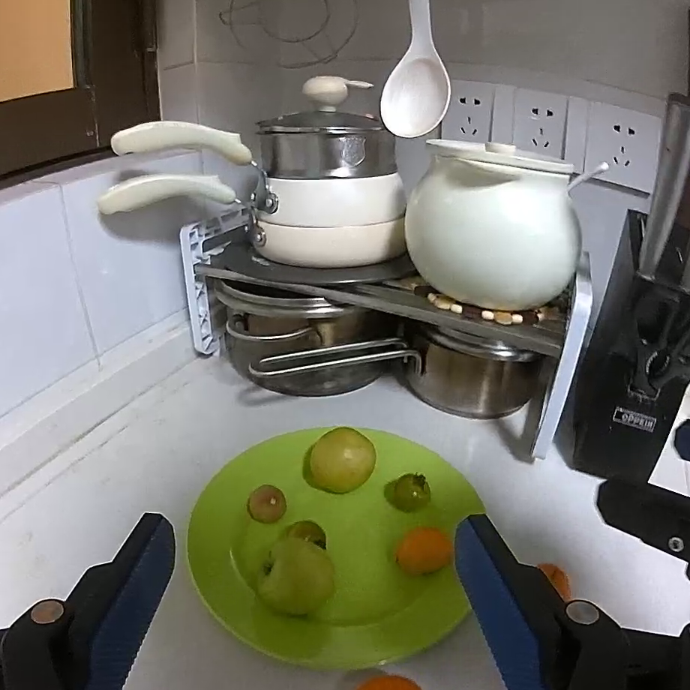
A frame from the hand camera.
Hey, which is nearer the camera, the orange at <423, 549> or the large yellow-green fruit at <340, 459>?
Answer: The orange
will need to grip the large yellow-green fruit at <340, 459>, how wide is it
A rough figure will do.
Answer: 5 centimeters
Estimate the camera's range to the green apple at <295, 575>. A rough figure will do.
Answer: 26 centimeters
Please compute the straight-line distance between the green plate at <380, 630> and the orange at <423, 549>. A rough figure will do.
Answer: 6 centimeters
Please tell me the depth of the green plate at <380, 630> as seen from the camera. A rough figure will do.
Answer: 26 centimeters
